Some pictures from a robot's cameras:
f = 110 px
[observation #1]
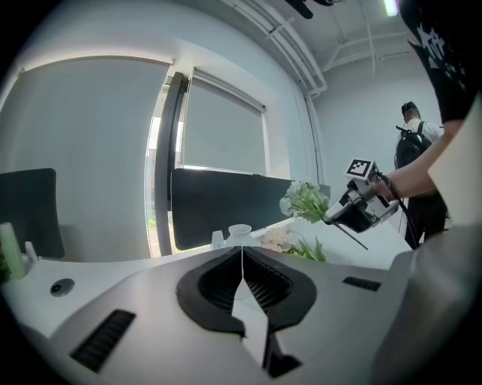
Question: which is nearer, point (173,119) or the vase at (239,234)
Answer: the vase at (239,234)

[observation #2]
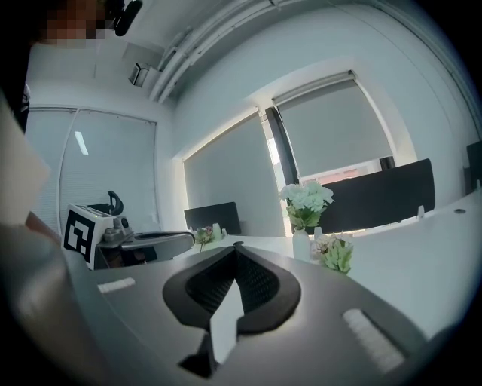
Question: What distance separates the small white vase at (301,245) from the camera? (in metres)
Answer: roughly 0.327 m

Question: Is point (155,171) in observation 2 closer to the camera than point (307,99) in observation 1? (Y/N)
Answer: Y

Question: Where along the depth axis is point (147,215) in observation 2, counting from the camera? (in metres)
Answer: roughly 1.147 m

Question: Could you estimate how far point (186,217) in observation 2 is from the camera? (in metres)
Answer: roughly 1.210 m

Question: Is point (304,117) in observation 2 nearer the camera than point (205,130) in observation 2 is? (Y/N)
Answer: Y

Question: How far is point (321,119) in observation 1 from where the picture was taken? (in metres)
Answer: roughly 1.556 m

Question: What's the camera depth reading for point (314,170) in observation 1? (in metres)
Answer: roughly 1.393 m

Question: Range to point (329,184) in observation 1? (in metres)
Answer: roughly 1.576 m

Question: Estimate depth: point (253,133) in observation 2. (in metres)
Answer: roughly 0.862 m

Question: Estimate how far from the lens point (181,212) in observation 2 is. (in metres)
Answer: roughly 1.425 m

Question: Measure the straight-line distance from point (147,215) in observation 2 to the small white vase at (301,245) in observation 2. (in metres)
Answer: roughly 1.560 m

